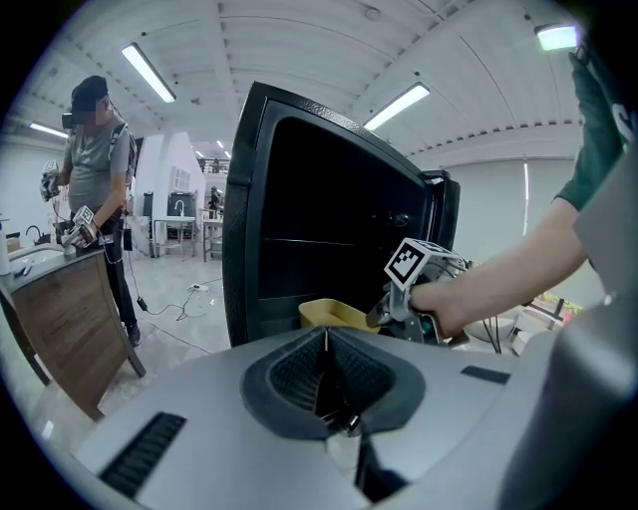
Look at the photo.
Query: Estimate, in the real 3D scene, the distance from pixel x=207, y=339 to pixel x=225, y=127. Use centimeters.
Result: 388.9
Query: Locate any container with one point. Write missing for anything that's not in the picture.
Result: x=334, y=315
